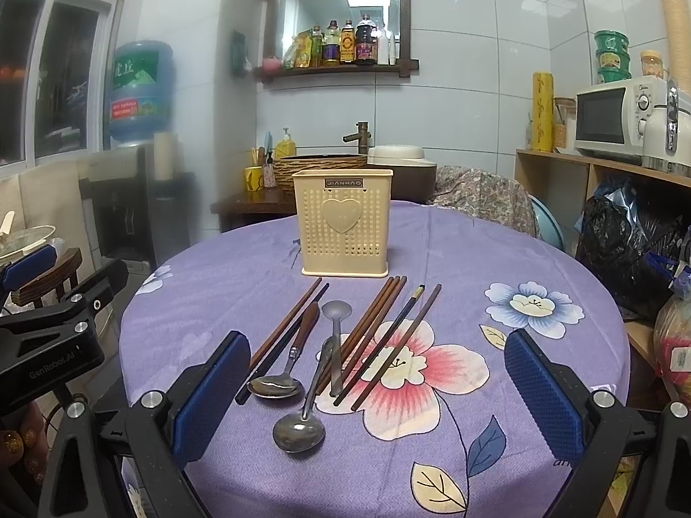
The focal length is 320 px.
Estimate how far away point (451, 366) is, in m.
0.282
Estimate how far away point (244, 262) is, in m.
0.520
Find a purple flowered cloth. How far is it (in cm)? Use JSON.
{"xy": [487, 378], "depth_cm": 26.1}
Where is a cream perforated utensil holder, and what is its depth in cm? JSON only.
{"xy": [343, 223], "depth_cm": 44.8}
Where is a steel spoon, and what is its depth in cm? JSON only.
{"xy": [336, 337], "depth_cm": 32.6}
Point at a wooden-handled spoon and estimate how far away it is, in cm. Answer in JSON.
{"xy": [276, 387], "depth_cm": 22.9}
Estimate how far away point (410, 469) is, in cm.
17.3
